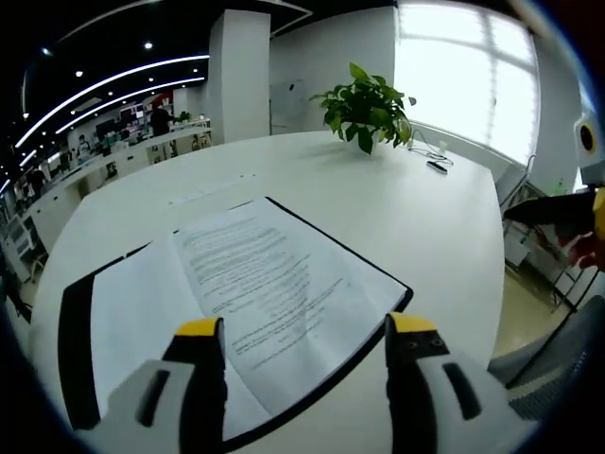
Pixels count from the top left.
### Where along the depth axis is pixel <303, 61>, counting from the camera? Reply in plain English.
In this image, the depth of pixel <303, 61> is roughly 242 cm.

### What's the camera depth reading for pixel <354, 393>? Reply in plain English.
In camera coordinates, pixel <354, 393> has a depth of 12 cm.

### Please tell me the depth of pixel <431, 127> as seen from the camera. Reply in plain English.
The range from the camera to pixel <431, 127> is 165 cm.

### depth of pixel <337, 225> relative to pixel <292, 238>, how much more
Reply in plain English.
Behind pixel <292, 238>, at a greater camera distance, sits pixel <337, 225>, by 5 cm.

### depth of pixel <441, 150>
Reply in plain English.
Judging by eye, pixel <441, 150> is 121 cm from the camera.

